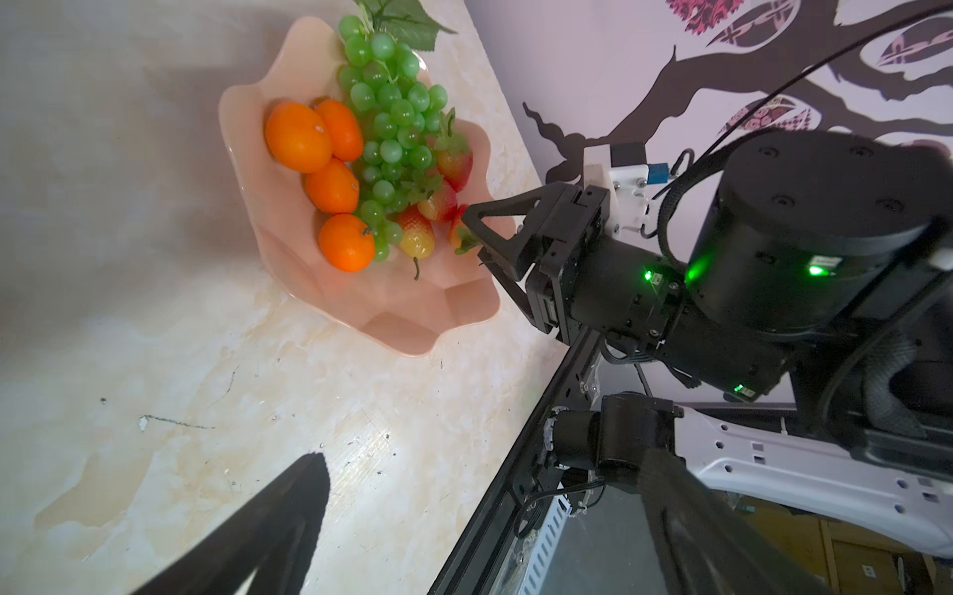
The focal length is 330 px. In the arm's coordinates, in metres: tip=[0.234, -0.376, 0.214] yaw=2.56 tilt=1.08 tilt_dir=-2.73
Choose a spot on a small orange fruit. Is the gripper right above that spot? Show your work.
Small orange fruit: at (296, 129)
Going straight down, the gripper lands at: (274, 443)
Gap right in the image ≈ -0.041 m (measured parallel to the ground, though from here the point appears right of the landing spot)
Gap up in the image ≈ 0.180 m
Image right, in the arm's axes = (cos(yaw), sin(yaw)) = (cos(2.56), sin(2.56)) = (-0.836, 0.549)
Image up, in the arm's axes = (-sin(yaw), cos(yaw)) = (-0.549, -0.836)
Move = gap right × image right + gap up × image up = -0.041 × (-0.836, 0.549) + 0.180 × (-0.549, -0.836) = (-0.065, -0.173) m
Goal = tip + move = (0.234, -0.376) + (-0.065, -0.173) = (0.169, -0.549) m
Distance to move = √((-0.065)² + (-0.173)²) = 0.185 m
Lined up (within 0.02 m)? 0.185 ≥ 0.02, so no
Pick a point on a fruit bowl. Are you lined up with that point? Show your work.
Fruit bowl: at (402, 311)
Going straight down, the gripper lands at: (274, 443)
Gap right in the image ≈ 0.070 m
Gap up in the image ≈ 0.095 m
Image right, in the arm's axes = (cos(yaw), sin(yaw)) = (cos(2.56), sin(2.56)) = (-0.836, 0.549)
Image up, in the arm's axes = (-sin(yaw), cos(yaw)) = (-0.549, -0.836)
Move = gap right × image right + gap up × image up = 0.070 × (-0.836, 0.549) + 0.095 × (-0.549, -0.836) = (-0.111, -0.041) m
Goal = tip + move = (0.234, -0.376) + (-0.111, -0.041) = (0.123, -0.417) m
Distance to move = √((-0.111)² + (-0.041)²) = 0.118 m
Lined up (within 0.02 m)? 0.118 ≥ 0.02, so no
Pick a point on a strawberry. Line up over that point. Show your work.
Strawberry: at (418, 242)
Going straight down, the gripper lands at: (274, 443)
Gap right in the image ≈ 0.077 m
Gap up in the image ≈ 0.155 m
Image right, in the arm's axes = (cos(yaw), sin(yaw)) = (cos(2.56), sin(2.56)) = (-0.836, 0.549)
Image up, in the arm's axes = (-sin(yaw), cos(yaw)) = (-0.549, -0.836)
Move = gap right × image right + gap up × image up = 0.077 × (-0.836, 0.549) + 0.155 × (-0.549, -0.836) = (-0.149, -0.087) m
Goal = tip + move = (0.234, -0.376) + (-0.149, -0.087) = (0.085, -0.463) m
Distance to move = √((-0.149)² + (-0.087)²) = 0.173 m
Already lined up (within 0.02 m)? 0.173 ≥ 0.02, so no
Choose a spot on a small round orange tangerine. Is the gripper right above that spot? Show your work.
Small round orange tangerine: at (332, 189)
Going straight down, the gripper lands at: (274, 443)
Gap right in the image ≈ -0.004 m
Gap up in the image ≈ 0.168 m
Image right, in the arm's axes = (cos(yaw), sin(yaw)) = (cos(2.56), sin(2.56)) = (-0.836, 0.549)
Image up, in the arm's axes = (-sin(yaw), cos(yaw)) = (-0.549, -0.836)
Move = gap right × image right + gap up × image up = -0.004 × (-0.836, 0.549) + 0.168 × (-0.549, -0.836) = (-0.089, -0.143) m
Goal = tip + move = (0.234, -0.376) + (-0.089, -0.143) = (0.145, -0.519) m
Distance to move = √((-0.089)² + (-0.143)²) = 0.168 m
Lined up (within 0.02 m)? 0.168 ≥ 0.02, so no
